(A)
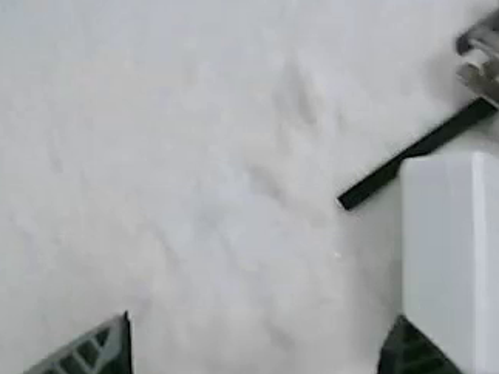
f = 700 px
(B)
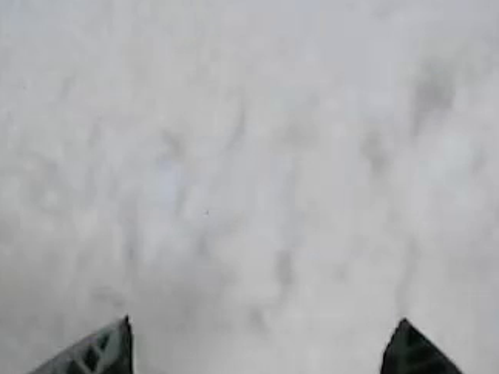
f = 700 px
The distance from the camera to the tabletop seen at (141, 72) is 21.8 centimeters.
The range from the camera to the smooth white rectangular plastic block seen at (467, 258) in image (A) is 18.6 centimeters.
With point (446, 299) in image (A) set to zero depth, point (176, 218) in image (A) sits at 5.2 centimeters.
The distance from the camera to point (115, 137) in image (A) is 25.6 centimeters.
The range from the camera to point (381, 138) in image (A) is 21.4 centimeters.
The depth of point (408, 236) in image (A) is 19.6 centimeters.
